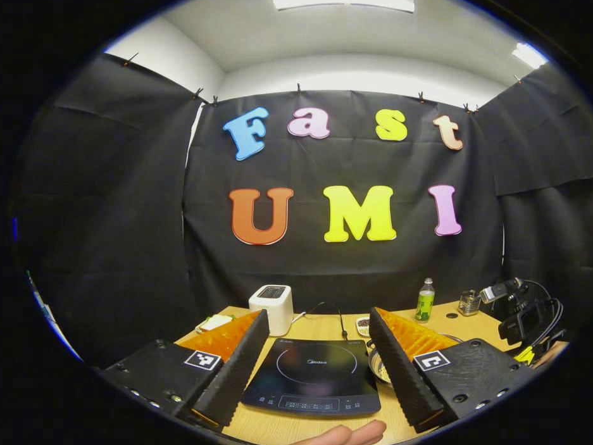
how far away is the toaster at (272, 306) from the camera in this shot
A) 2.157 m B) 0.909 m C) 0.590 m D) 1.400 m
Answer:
C)
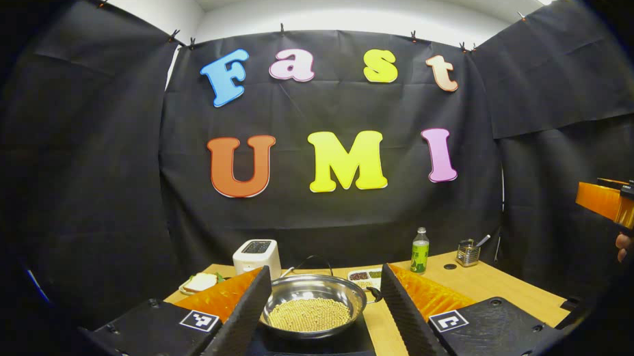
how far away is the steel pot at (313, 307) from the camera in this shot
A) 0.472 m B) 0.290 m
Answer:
A)
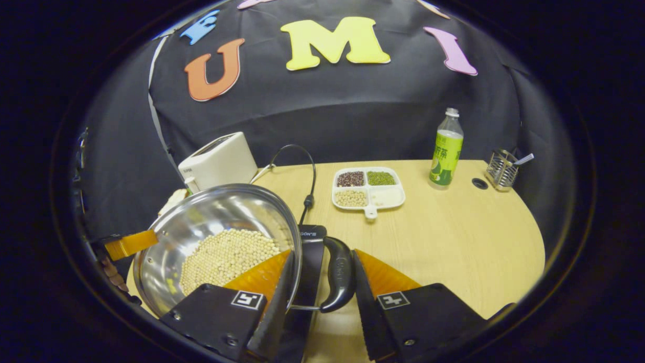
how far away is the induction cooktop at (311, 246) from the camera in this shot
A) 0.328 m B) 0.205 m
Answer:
B)
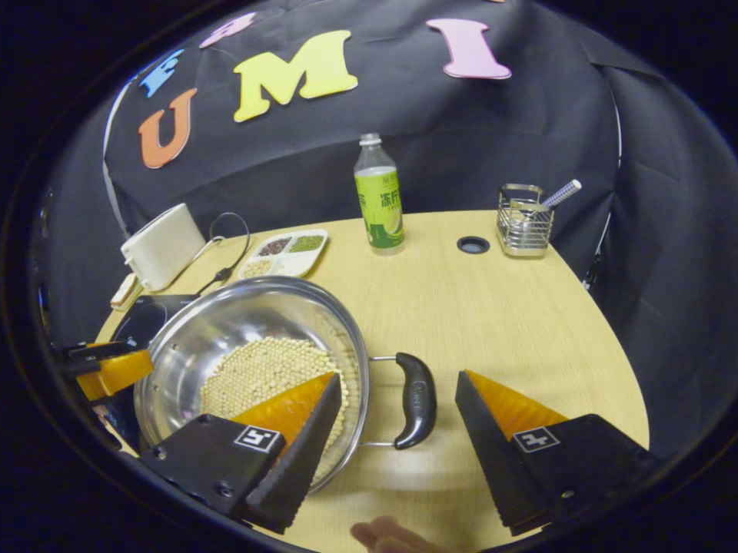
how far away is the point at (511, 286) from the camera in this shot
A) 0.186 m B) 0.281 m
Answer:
B)
